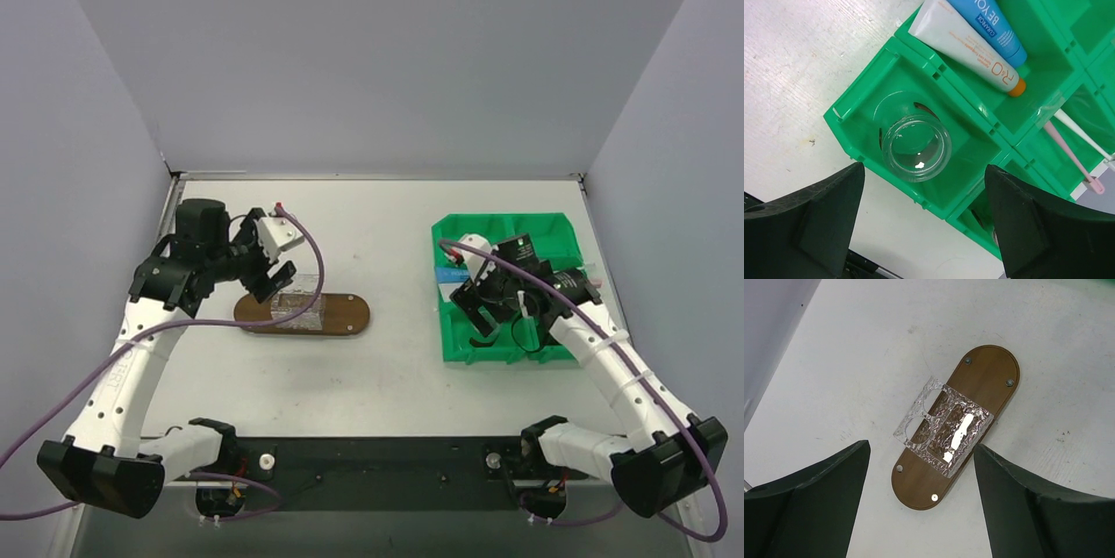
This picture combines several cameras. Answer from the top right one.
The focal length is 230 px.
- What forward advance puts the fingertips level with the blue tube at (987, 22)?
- Close to 17.5 centimetres.
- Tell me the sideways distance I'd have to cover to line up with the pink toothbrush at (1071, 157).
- Estimate: 21.8 centimetres right.
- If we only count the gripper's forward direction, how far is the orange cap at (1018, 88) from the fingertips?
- I'd say 15.9 centimetres.
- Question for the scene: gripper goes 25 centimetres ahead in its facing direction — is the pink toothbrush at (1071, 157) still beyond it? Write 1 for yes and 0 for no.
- 0
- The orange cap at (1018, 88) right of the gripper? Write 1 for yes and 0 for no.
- 1
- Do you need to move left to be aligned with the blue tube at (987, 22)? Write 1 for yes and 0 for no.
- 0
